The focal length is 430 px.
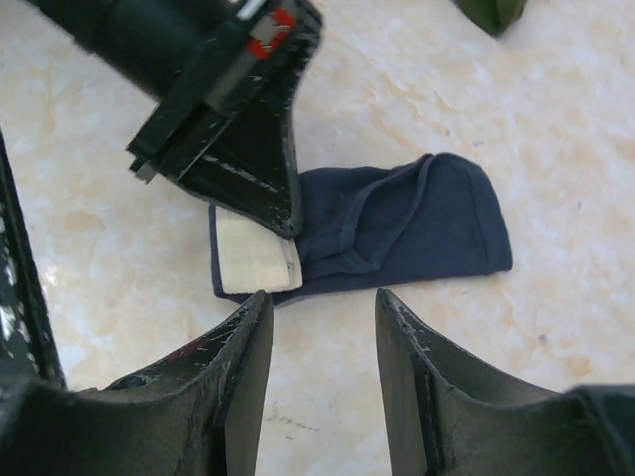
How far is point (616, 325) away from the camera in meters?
0.28

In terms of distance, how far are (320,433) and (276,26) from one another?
0.647 ft

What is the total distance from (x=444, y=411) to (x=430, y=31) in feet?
1.29

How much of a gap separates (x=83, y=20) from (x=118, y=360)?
0.535 ft

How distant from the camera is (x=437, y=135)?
13.07 inches

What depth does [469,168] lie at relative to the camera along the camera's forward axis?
28.7 cm

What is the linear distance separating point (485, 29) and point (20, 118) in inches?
15.00

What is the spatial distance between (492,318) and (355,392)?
0.10 m

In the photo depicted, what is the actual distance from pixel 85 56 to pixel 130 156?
3.69 inches

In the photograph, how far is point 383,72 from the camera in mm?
353

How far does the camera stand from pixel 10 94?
293mm

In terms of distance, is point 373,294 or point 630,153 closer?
point 373,294

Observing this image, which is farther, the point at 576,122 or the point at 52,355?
the point at 576,122

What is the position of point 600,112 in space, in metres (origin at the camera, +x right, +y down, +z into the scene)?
(0.253, -0.112, 0.373)

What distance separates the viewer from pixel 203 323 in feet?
0.81

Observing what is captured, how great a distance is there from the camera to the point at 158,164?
196 mm

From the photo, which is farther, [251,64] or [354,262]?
[354,262]

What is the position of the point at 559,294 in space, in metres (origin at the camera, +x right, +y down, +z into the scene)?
(0.166, 0.039, 0.288)

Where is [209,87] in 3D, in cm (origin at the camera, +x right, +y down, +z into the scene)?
(-4.2, -5.9, 17.2)

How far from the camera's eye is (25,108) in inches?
11.45

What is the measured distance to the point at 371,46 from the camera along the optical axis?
14.31 inches

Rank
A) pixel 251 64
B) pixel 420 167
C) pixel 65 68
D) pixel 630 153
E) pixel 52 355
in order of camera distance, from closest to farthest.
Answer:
pixel 251 64, pixel 52 355, pixel 420 167, pixel 65 68, pixel 630 153

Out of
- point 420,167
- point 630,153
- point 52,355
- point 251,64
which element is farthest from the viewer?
point 630,153
